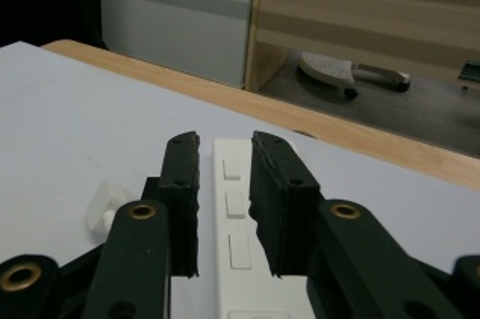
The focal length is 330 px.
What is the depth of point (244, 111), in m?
0.479
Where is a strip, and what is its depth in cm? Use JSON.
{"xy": [232, 206], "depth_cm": 26.9}
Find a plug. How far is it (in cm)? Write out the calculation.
Pixel: (105, 207)
Edge pixels: (87, 229), (122, 187)
Span in the image = sqrt((122 - 87)**2 + (229 - 187)**2) = 55 px
True span ~ 4.3 cm
Depth = focal length * true span / span in the image = 330 * 4.3 / 55 = 25.8 cm
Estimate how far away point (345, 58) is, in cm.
136.0
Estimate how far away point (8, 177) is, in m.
0.329
